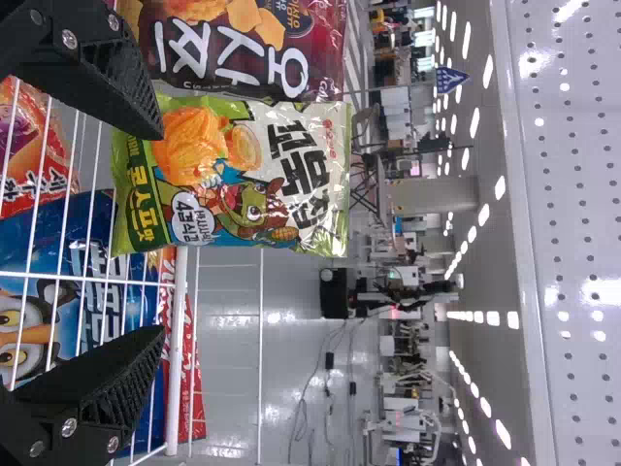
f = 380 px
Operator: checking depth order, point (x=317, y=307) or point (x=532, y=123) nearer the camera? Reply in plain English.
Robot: Pretty sure it's point (x=532, y=123).
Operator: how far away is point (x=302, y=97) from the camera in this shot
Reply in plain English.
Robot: Its depth is about 41 centimetres.
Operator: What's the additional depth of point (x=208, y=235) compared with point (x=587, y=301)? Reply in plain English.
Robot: The gap is 6 centimetres.
